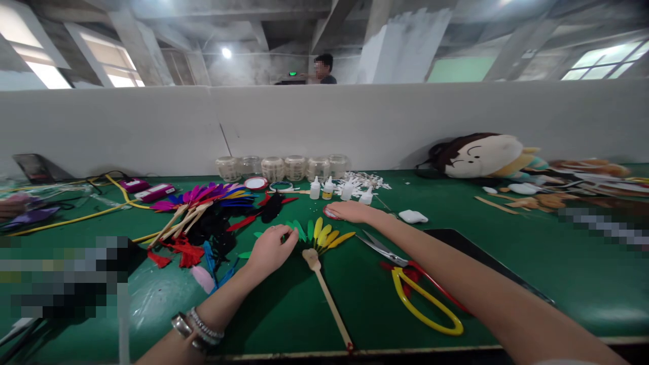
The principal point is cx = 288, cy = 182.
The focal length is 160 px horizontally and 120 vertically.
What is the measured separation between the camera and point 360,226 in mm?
383

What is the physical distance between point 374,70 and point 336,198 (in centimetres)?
189.6

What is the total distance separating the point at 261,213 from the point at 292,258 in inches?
6.90

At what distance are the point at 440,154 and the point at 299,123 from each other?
56.7 centimetres

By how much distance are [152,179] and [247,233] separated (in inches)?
24.17

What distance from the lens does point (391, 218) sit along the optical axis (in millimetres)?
310

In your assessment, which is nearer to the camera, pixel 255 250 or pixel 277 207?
pixel 255 250

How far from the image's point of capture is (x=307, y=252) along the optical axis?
31.3 centimetres

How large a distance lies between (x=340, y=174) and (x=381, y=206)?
0.226 m

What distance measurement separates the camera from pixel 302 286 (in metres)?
0.260

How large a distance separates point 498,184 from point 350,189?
0.575 m

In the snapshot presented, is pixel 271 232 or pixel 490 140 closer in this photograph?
pixel 271 232

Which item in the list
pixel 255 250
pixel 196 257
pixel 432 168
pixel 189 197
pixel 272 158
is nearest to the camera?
pixel 255 250

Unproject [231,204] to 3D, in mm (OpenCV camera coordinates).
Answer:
(-166, 84, 465)

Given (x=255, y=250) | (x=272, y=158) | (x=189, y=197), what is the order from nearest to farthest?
(x=255, y=250) → (x=189, y=197) → (x=272, y=158)

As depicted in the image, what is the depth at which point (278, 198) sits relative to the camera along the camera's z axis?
0.497 m

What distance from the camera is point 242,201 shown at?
1.569 ft

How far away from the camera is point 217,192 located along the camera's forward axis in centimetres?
49.1

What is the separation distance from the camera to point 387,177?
64.1cm

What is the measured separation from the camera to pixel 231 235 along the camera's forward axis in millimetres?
366

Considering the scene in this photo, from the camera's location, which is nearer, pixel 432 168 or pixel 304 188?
pixel 304 188

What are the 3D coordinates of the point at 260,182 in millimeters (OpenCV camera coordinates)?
(-97, 3, 561)

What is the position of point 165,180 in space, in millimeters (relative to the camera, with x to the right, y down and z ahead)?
(-519, -9, 676)
